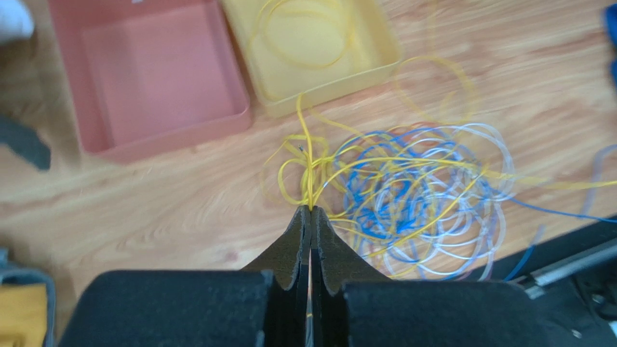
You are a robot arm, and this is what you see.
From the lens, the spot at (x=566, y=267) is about 16.3 inches away.
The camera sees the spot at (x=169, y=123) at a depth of 15.7 inches.
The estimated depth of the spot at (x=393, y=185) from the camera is 15.9 inches.
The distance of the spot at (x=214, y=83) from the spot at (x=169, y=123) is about 3.1 inches.
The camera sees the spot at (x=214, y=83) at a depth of 16.2 inches.
